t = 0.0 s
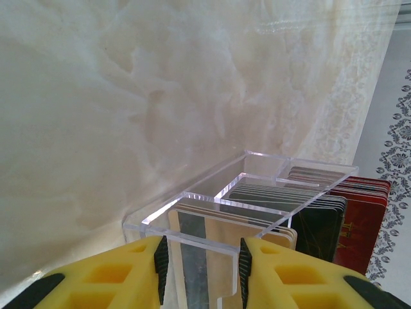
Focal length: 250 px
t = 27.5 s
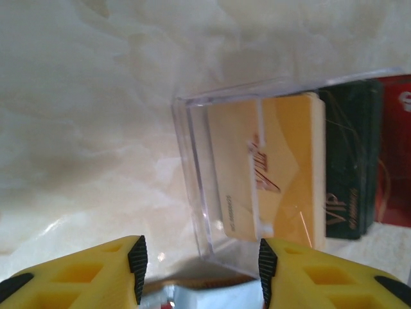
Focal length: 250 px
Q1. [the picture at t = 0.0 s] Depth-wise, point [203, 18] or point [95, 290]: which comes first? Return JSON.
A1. {"estimate": "point [95, 290]"}

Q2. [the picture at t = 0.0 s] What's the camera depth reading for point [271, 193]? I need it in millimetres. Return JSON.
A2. {"estimate_mm": 128}

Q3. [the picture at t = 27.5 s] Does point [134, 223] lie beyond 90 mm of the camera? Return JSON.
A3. {"estimate": true}

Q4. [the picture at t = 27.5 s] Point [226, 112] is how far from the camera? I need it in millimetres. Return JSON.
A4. {"estimate_mm": 138}

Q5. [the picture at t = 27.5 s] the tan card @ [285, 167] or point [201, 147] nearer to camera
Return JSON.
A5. {"estimate": "tan card @ [285, 167]"}

